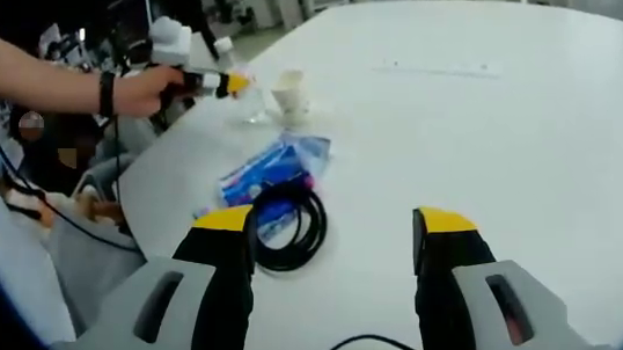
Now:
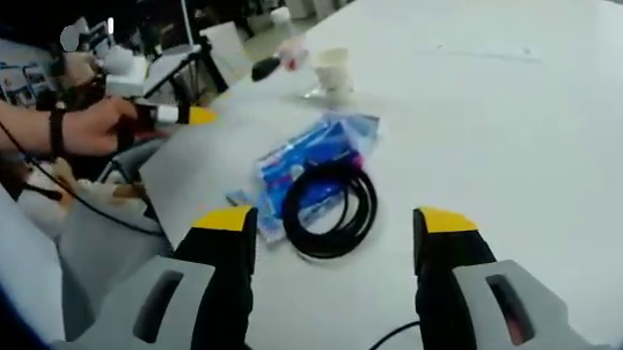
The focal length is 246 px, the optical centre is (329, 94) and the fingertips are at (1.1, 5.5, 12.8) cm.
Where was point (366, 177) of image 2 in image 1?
[316, 197]
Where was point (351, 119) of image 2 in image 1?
[304, 141]
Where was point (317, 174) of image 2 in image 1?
[273, 194]
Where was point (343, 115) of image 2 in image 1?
[297, 136]
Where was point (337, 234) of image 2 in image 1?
[293, 249]
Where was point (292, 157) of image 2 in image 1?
[250, 177]
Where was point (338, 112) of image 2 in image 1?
[293, 134]
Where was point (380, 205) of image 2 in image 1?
[330, 223]
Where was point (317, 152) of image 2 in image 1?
[273, 173]
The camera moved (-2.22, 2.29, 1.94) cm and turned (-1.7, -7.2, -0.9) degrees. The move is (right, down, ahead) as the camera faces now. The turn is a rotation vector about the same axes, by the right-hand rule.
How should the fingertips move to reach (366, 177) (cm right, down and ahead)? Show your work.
Same point in image 1: (316, 197)
Lens distortion: too large to triangulate
Depth by eye ≈ 25.2 cm
Right of the camera ≈ 4.0 cm
Down from the camera ≈ 8.9 cm
Offset = (right, down, depth) - fingertips = (4.0, 8.9, 25.2) - (1.1, 5.5, 12.8) = (2.9, 3.4, 12.4) cm
Between the fingers? no
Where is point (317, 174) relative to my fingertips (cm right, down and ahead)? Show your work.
Same point in image 1: (273, 194)
Lens distortion: too large to triangulate
Depth by eye ≈ 27.8 cm
Right of the camera ≈ -1.3 cm
Down from the camera ≈ 9.3 cm
Offset = (right, down, depth) - fingertips = (-1.3, 9.3, 27.8) - (1.1, 5.5, 12.8) = (-2.4, 3.8, 15.0) cm
Between the fingers? no
